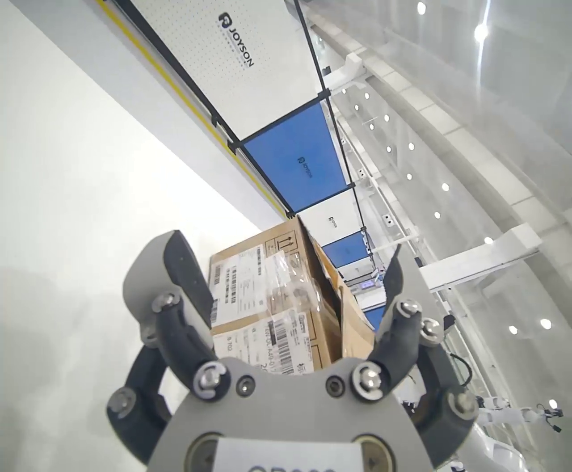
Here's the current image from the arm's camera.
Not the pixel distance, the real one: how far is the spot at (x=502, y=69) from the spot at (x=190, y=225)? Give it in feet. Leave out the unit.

24.2

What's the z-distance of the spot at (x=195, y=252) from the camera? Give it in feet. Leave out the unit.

1.1

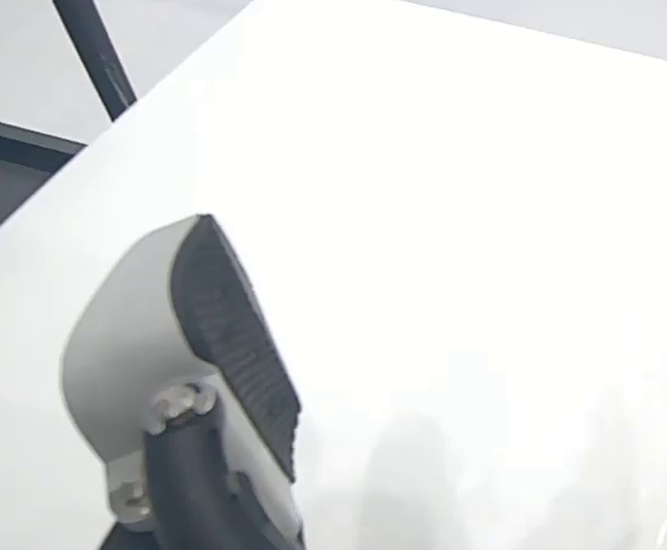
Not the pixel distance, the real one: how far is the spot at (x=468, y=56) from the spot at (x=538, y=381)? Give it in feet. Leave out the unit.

0.7

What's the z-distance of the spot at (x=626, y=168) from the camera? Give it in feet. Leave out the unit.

0.8

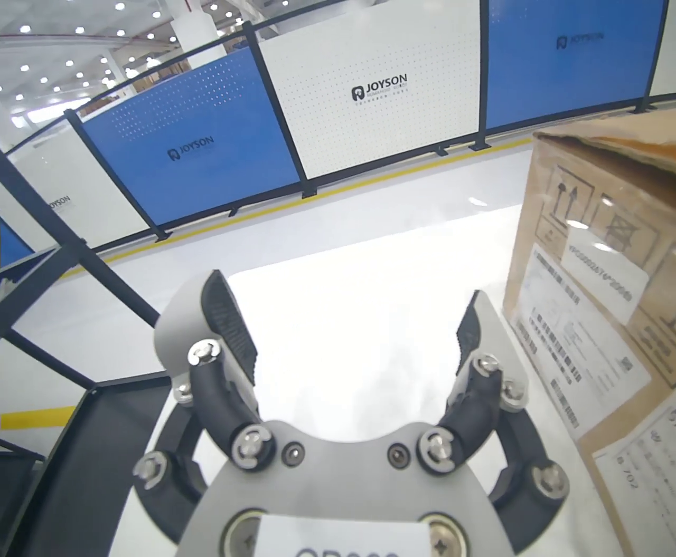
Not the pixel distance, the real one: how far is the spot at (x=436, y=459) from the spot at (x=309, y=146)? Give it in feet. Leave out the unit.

7.3

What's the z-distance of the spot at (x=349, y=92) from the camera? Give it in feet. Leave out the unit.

5.8

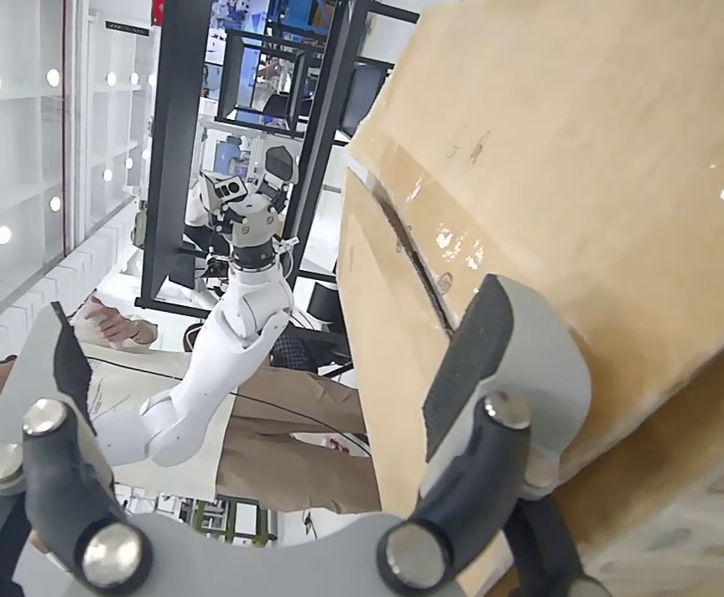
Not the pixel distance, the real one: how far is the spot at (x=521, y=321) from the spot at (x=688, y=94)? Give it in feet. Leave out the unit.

0.2

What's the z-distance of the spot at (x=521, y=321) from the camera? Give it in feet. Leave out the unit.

0.3

